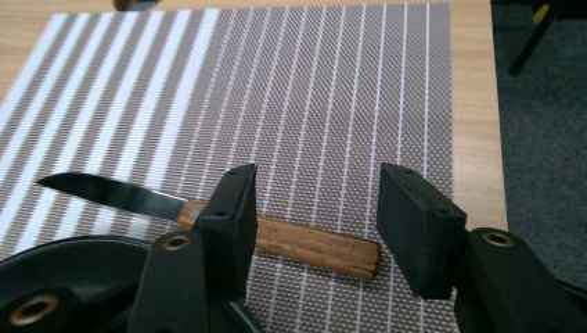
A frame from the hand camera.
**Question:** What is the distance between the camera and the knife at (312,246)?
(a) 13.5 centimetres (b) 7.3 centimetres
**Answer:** a

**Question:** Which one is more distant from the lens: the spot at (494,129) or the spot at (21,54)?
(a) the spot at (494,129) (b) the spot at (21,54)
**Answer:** b

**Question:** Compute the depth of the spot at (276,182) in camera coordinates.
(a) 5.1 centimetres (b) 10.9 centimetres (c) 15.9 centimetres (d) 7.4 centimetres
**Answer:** c

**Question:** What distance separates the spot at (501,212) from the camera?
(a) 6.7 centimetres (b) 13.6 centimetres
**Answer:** b

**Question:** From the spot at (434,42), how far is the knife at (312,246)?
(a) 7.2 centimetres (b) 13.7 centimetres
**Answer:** b

